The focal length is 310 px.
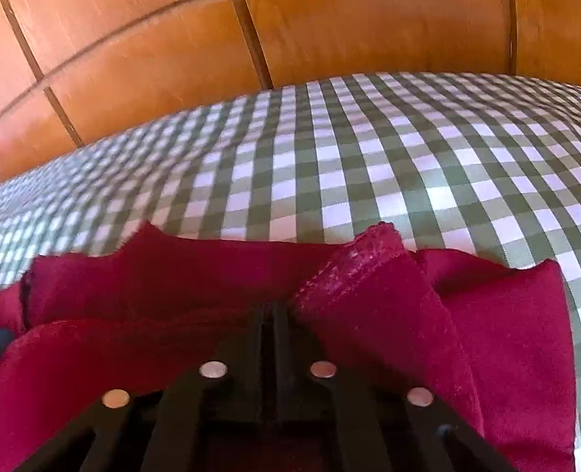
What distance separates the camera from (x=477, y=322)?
0.360ft

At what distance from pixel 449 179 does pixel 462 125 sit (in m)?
0.074

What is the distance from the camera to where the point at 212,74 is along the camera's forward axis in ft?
1.279

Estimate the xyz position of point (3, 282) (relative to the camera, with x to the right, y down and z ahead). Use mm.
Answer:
(-292, 48, 216)

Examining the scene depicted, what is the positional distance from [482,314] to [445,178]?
0.101m

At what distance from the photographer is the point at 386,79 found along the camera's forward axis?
336mm

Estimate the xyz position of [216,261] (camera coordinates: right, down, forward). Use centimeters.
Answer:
(-3.8, 1.3, 15.6)

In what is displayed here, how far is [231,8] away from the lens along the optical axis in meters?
0.320

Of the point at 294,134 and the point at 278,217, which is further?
the point at 294,134

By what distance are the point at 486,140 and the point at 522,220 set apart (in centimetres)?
8.0

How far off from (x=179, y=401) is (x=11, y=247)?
0.350 m

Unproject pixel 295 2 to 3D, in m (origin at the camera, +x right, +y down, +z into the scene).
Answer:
(0.013, -0.292, 0.312)

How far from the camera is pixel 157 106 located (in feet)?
1.395

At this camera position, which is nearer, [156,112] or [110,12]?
[110,12]

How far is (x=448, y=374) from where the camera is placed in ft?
0.286

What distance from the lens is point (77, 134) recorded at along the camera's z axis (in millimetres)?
459

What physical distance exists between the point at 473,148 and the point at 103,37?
489 mm

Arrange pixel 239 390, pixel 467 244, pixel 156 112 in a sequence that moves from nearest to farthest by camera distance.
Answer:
1. pixel 239 390
2. pixel 467 244
3. pixel 156 112

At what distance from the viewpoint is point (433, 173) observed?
187 millimetres

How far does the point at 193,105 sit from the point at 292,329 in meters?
0.423

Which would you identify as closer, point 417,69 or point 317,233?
point 317,233

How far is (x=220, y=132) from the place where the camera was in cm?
30.5

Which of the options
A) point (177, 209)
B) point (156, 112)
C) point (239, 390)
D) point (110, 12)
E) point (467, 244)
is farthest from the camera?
point (156, 112)
